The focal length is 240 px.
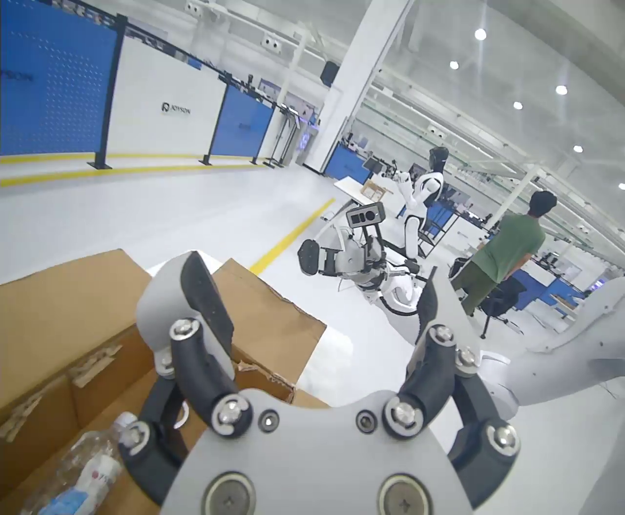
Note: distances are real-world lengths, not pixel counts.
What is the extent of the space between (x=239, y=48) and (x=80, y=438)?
902.2 centimetres

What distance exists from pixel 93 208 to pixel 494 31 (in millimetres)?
8918

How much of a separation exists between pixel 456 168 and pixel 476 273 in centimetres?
691.1

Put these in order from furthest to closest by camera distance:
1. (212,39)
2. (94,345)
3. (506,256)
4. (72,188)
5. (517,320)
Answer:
(212,39) → (517,320) → (506,256) → (72,188) → (94,345)

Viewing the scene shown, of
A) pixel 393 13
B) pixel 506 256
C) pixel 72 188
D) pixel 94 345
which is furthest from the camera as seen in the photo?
pixel 393 13

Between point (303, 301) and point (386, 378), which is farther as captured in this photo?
point (303, 301)

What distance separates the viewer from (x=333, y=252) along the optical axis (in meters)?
0.406

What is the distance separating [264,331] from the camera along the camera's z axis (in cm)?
39.8

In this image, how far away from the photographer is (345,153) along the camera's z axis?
21.730 ft

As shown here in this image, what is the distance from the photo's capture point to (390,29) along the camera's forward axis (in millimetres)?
5093

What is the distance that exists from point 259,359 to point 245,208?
2.634 meters

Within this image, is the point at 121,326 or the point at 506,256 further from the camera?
the point at 506,256

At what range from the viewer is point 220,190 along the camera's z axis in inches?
110.47

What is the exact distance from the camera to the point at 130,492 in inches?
10.78

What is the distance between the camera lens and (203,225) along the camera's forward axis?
6.766 ft

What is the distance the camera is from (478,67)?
645.3 cm

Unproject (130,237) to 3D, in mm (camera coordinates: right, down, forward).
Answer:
(-1263, -139, 1518)

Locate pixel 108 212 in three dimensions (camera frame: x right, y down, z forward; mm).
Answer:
(-1488, -322, 1578)

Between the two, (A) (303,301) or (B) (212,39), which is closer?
(A) (303,301)

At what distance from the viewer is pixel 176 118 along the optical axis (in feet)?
7.670

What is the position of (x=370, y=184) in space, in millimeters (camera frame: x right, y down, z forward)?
(576, -815, 2573)

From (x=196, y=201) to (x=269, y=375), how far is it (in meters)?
2.416

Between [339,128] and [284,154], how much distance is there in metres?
1.883
